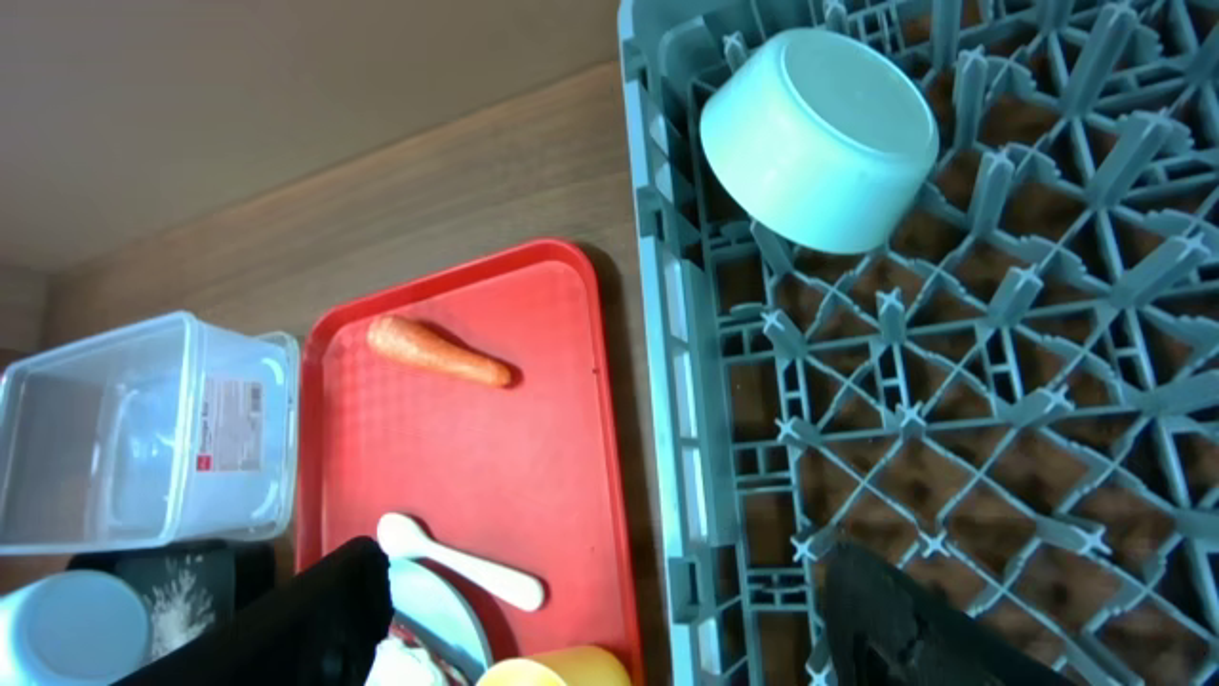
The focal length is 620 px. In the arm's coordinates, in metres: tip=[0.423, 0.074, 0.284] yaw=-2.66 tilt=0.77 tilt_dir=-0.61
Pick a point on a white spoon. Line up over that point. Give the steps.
White spoon: pixel (404, 540)
Where the gripper would land: (813, 512)
Error right in the picture ≈ -0.299 m
Error up in the picture ≈ -0.026 m
Picture right, in the arm's axes = (cos(yaw), sin(yaw)) = (cos(-2.66), sin(-2.66)) = (-0.886, -0.463)
Picture up, in the arm's axes = (-sin(yaw), cos(yaw)) = (0.463, -0.886)
Move = error right * picture right + error up * picture up = -0.299 * (-0.886, -0.463) + (-0.026) * (0.463, -0.886) = (0.253, 0.161) m
Target = tip + move = (0.423, 0.074) + (0.253, 0.161) = (0.676, 0.235) m
Distance to move = sqrt(0.253^2 + 0.161^2) = 0.300 m
Already lined up (within 0.02 m)? 0.300 >= 0.02, so no
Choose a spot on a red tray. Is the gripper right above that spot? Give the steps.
Red tray: pixel (488, 460)
Where the gripper would land: (813, 512)
Error right in the picture ≈ -0.229 m
Error up in the picture ≈ 0.033 m
Picture right, in the arm's axes = (cos(yaw), sin(yaw)) = (cos(-2.66), sin(-2.66)) = (-0.886, -0.463)
Picture up, in the arm's axes = (-sin(yaw), cos(yaw)) = (0.463, -0.886)
Move = error right * picture right + error up * picture up = -0.229 * (-0.886, -0.463) + 0.033 * (0.463, -0.886) = (0.218, 0.077) m
Target = tip + move = (0.423, 0.074) + (0.218, 0.077) = (0.641, 0.151) m
Distance to move = sqrt(0.218^2 + 0.077^2) = 0.231 m
Lined up (within 0.02 m)? 0.231 >= 0.02, so no
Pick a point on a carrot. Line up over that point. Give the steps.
Carrot: pixel (404, 342)
Where the gripper would land: (813, 512)
Error right in the picture ≈ -0.289 m
Error up in the picture ≈ 0.121 m
Picture right, in the arm's axes = (cos(yaw), sin(yaw)) = (cos(-2.66), sin(-2.66)) = (-0.886, -0.463)
Picture up, in the arm's axes = (-sin(yaw), cos(yaw)) = (0.463, -0.886)
Move = error right * picture right + error up * picture up = -0.289 * (-0.886, -0.463) + 0.121 * (0.463, -0.886) = (0.312, 0.027) m
Target = tip + move = (0.423, 0.074) + (0.312, 0.027) = (0.735, 0.101) m
Distance to move = sqrt(0.312^2 + 0.027^2) = 0.313 m
Already lined up (within 0.02 m)? 0.313 >= 0.02, so no
